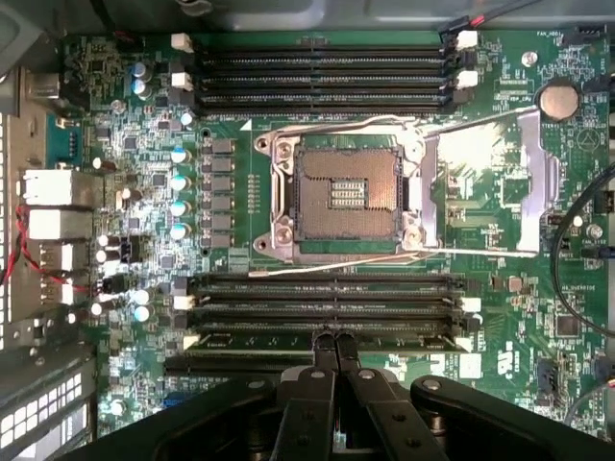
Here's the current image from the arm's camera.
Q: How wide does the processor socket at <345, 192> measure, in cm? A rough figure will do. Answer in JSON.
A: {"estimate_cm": 6}
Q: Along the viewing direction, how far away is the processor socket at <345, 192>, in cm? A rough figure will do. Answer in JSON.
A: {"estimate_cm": 21}
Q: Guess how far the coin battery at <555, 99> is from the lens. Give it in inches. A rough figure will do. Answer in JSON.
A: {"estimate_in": 8}
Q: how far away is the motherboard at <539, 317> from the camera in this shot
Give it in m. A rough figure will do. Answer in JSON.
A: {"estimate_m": 0.21}
